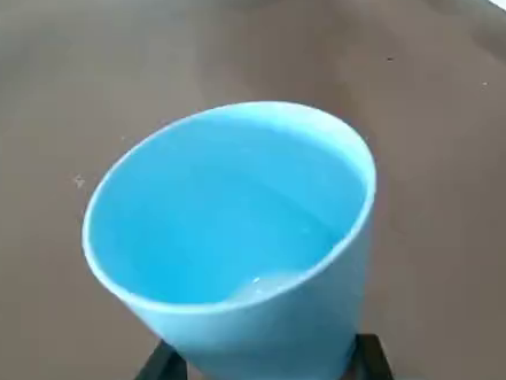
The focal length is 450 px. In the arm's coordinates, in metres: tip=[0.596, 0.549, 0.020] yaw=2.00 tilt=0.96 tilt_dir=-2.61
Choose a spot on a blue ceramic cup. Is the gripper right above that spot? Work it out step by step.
Blue ceramic cup: pixel (263, 249)
Spot straight below the gripper: (279, 366)
Error right in the picture ≈ 0.001 m
Error up in the picture ≈ 0.023 m
Picture right, in the arm's axes = (cos(yaw), sin(yaw)) = (cos(2.00), sin(2.00)) = (-0.416, 0.909)
Picture up, in the arm's axes = (-sin(yaw), cos(yaw)) = (-0.909, -0.416)
Move = error right × picture right + error up × picture up = 0.001 × (-0.416, 0.909) + 0.023 × (-0.909, -0.416) = (-0.021, -0.009) m
Target = tip + move = (0.596, 0.549) + (-0.021, -0.009) = (0.575, 0.540) m
Length of the move = √((-0.021)² + (-0.009)²) = 0.023 m
Lined up (within 0.02 m)? 0.023 ≥ 0.02, so no
